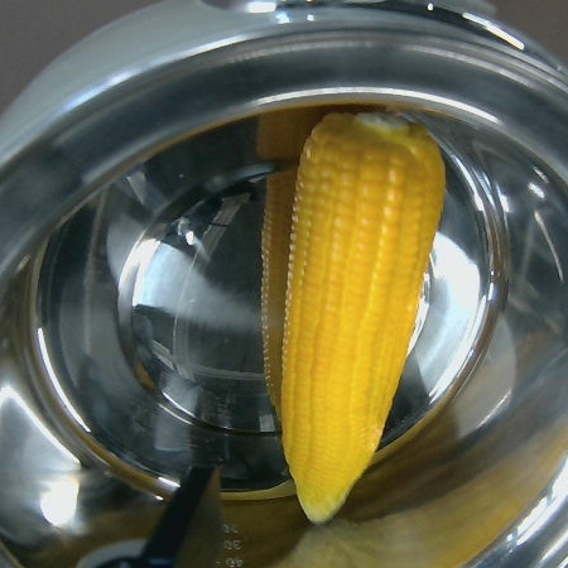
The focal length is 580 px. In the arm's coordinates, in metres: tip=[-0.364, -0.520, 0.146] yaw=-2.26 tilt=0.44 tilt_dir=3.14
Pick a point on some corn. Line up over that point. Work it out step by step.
Corn: pixel (371, 176)
Going straight down, the gripper lands at: (341, 371)
Offset right in the picture ≈ 0.010 m
Offset up in the picture ≈ 0.072 m
Picture right, in the arm's axes = (cos(yaw), sin(yaw)) = (cos(-2.26), sin(-2.26)) = (-0.636, -0.772)
Picture up, in the arm's axes = (-sin(yaw), cos(yaw)) = (0.772, -0.636)
Move = offset right * picture right + offset up * picture up = 0.010 * (-0.636, -0.772) + 0.072 * (0.772, -0.636) = (0.049, -0.054) m
Goal = tip + move = (-0.364, -0.520) + (0.049, -0.054) = (-0.315, -0.574) m
Length of the move = sqrt(0.049^2 + (-0.054)^2) = 0.073 m
Already lined up (within 0.02 m)? 0.073 >= 0.02, so no
